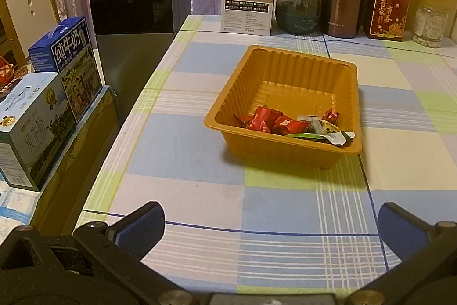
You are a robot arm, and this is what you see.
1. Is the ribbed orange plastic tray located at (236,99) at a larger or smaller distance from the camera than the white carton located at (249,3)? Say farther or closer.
closer
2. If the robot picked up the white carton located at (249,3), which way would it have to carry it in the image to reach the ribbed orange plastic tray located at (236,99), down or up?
down
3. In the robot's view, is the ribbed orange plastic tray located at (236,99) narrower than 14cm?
no
